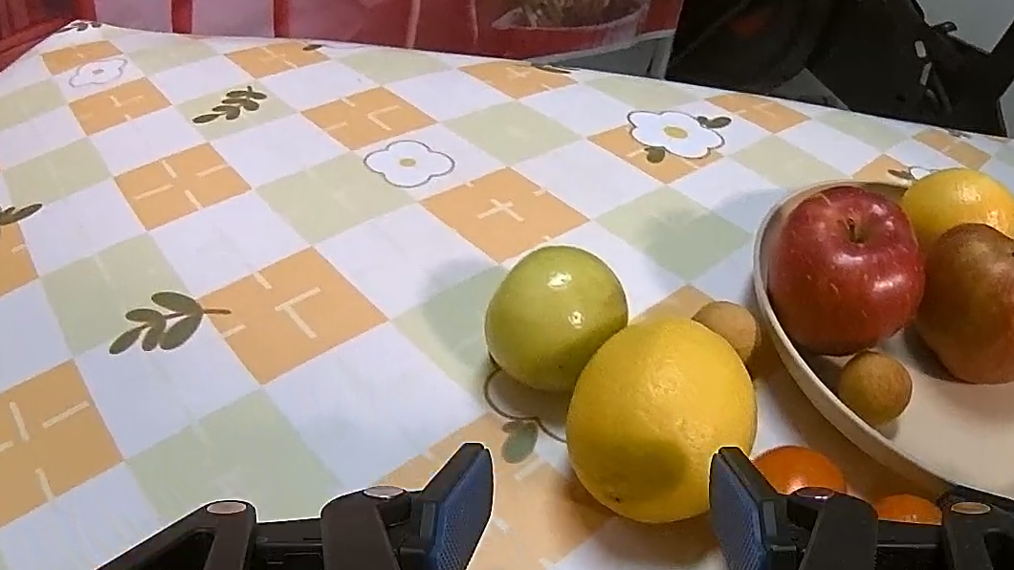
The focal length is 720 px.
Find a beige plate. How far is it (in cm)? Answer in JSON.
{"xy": [996, 440], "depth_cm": 25.3}
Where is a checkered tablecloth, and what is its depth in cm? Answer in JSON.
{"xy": [230, 258], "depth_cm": 26.2}
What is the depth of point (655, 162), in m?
0.371
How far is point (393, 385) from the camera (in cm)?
23.2
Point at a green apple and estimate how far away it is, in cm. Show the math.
Pixel: (553, 313)
Edges: (506, 373), (599, 258)
Size in pixels = sqrt((599 - 506)^2 + (373 - 258)^2) = 148 px
True size: about 4.7 cm
Distance from the camera = focal length * true size / size in pixels = 720 * 4.7 / 148 = 22.9 cm
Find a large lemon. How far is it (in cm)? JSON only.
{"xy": [659, 419], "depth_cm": 18.2}
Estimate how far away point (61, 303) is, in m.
0.225
